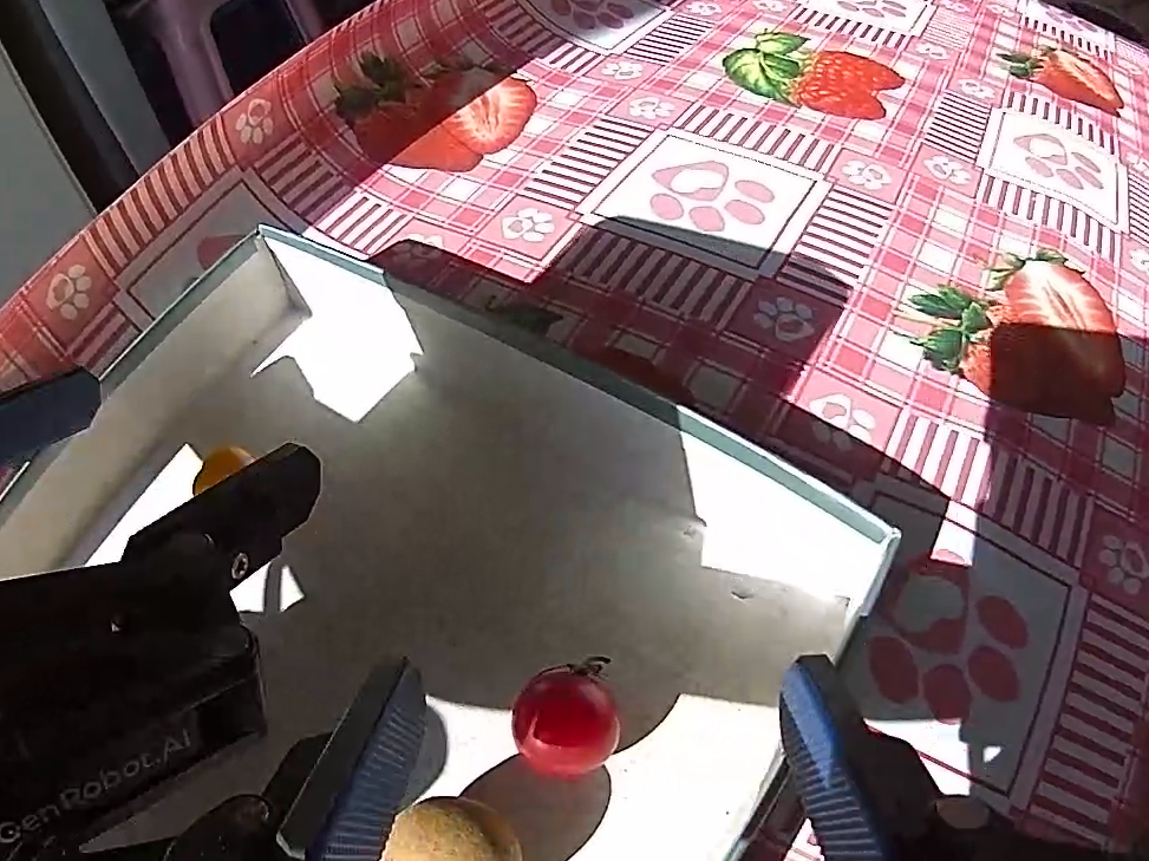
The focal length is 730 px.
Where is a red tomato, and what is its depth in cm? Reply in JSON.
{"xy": [561, 712], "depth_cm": 14.1}
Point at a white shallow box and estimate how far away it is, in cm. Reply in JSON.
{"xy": [515, 509], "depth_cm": 18.5}
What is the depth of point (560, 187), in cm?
25.8
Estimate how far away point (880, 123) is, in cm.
27.4
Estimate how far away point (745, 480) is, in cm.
15.9
